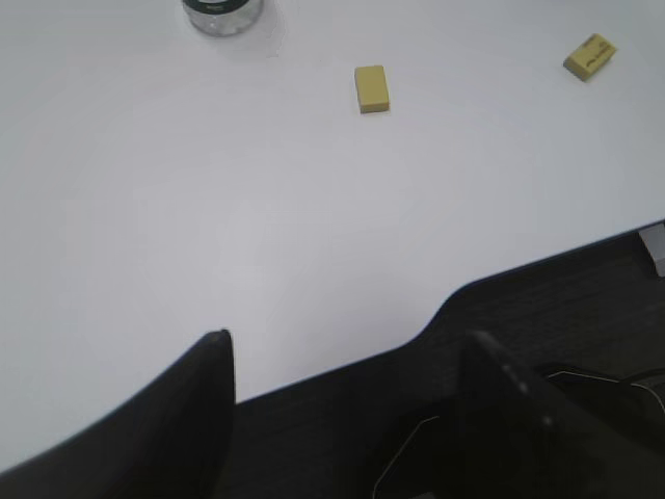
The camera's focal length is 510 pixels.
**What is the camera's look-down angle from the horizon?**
72 degrees

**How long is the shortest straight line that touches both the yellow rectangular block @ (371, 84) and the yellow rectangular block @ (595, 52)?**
5.3 in

